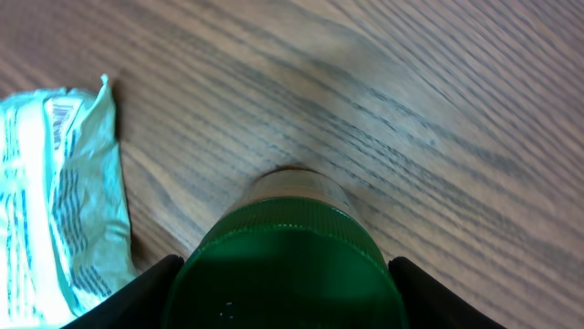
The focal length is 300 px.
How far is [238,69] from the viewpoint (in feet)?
0.495

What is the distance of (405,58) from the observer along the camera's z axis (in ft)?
0.474

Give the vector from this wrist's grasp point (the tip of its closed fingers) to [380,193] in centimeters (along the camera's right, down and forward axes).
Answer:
(4.8, -1.9, 5.9)

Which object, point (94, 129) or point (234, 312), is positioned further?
point (94, 129)

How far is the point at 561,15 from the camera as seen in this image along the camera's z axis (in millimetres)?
137

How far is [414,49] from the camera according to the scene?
0.471 ft

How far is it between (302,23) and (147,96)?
0.292ft

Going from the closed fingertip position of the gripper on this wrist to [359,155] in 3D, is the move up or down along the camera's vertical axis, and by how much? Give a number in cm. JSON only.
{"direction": "up", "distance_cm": 3.9}

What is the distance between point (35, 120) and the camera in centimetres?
13.8

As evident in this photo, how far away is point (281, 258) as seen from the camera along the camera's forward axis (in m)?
0.072

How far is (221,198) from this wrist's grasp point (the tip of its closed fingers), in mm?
77

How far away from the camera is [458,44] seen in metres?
0.142

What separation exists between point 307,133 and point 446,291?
9.9 centimetres

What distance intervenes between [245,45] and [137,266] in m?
0.137

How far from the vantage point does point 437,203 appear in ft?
0.499

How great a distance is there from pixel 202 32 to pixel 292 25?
46mm

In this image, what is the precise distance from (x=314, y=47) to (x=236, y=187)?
0.082 m

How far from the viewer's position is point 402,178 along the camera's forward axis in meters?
0.152

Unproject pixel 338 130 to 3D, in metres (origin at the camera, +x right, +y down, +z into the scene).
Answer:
(0.025, -0.017, 0.151)

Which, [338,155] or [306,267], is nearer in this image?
[306,267]

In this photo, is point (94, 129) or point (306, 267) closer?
point (306, 267)

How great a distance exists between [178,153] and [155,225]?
0.043 meters

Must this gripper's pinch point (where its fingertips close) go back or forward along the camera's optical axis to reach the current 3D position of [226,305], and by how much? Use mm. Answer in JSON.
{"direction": "back", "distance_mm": 20}

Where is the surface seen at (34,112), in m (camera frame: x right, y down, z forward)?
(-0.121, -0.024, 0.138)

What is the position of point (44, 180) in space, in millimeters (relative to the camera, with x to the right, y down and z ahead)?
(-112, 8, 134)
